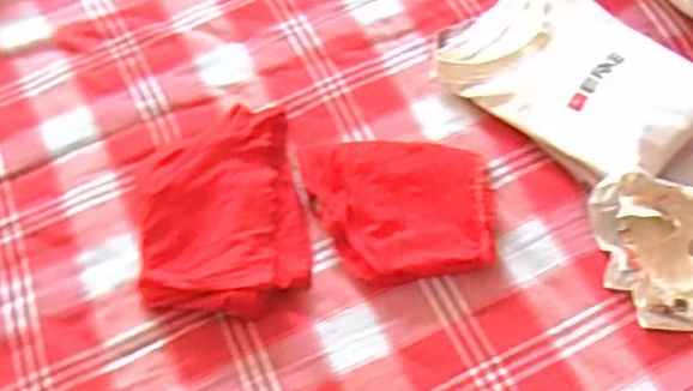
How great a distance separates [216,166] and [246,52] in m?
0.186

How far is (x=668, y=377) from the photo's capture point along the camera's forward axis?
0.711 m

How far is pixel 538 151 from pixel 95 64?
1.844 feet

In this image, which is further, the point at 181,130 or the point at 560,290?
the point at 181,130

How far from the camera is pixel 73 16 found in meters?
0.990

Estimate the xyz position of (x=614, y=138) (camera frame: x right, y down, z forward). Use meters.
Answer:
(0.288, -0.061, 0.793)

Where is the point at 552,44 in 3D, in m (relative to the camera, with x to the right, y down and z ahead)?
(0.239, -0.175, 0.858)

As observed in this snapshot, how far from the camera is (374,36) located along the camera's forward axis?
3.073 feet

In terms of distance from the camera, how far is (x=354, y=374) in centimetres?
75.0

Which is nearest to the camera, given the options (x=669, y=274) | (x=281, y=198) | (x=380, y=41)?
(x=669, y=274)

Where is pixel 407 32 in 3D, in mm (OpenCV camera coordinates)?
(77, -207, 940)

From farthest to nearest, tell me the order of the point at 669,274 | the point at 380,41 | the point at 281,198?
1. the point at 380,41
2. the point at 281,198
3. the point at 669,274

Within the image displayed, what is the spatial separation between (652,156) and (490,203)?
17.6 centimetres

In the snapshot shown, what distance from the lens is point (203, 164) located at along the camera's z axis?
2.716ft

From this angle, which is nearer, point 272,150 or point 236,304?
point 236,304

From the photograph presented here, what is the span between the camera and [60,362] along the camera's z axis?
76.0cm

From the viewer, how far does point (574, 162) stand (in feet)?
2.673

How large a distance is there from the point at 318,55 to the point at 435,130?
0.185 m

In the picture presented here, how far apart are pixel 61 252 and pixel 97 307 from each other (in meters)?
0.083

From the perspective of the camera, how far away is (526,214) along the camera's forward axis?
81.0cm

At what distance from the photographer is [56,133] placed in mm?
915

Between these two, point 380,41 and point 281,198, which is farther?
point 380,41

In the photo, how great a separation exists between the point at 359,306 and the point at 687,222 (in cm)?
34.8
